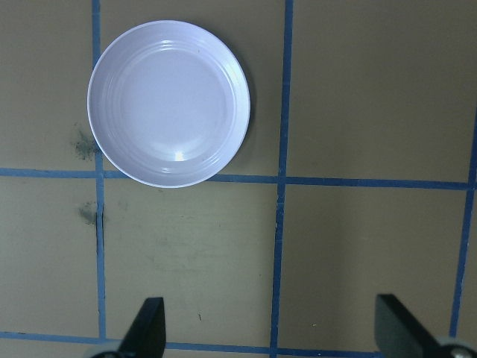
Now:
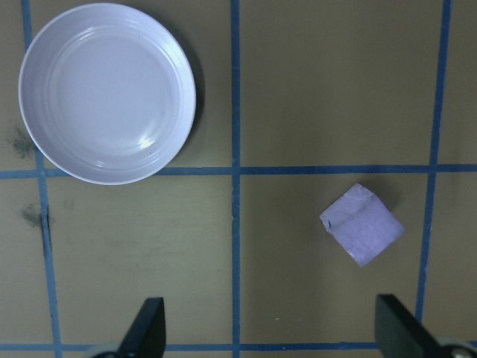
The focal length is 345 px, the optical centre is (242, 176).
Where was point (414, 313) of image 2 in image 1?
[448, 326]
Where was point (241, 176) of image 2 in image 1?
[286, 185]
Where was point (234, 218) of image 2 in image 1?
[277, 225]
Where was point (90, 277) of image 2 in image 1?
[138, 274]
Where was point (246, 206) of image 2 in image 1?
[289, 214]
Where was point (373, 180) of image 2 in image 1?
[414, 194]
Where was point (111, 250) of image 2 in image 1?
[159, 250]
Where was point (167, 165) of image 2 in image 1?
[219, 172]
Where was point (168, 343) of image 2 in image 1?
[207, 343]
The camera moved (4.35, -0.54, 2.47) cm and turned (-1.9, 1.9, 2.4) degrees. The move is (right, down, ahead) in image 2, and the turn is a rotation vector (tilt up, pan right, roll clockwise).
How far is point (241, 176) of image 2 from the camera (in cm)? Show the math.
Match in image 1: (286, 185)
Lens distortion: small
With the camera's turn undone = (286, 185) rotated by (1.9, -1.9, -2.4) degrees = (275, 172)
Parallax in x = 275 - 241 = 34 px
Pixels from centre = 275 - 242 = 33 px
Depth = (focal length × move right - pixels from centre × move ahead) / parallax = (345 × 4.35 - 33 × 2.47) / 34 = (1500.75 - 81.51) / 34 = 1419.24 / 34 = 41.7 cm
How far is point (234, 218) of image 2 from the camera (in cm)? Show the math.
Match in image 1: (277, 225)
Lens distortion: small
With the camera's turn undone = (277, 225) rotated by (1.9, -1.9, -2.4) degrees = (267, 212)
Parallax in x = 267 - 234 = 33 px
Pixels from centre = 267 - 242 = 25 px
Depth = (focal length × move right - pixels from centre × move ahead) / parallax = (345 × 4.35 - 25 × 2.47) / 33 = (1500.75 - 61.75) / 33 = 1439 / 33 = 43.6 cm
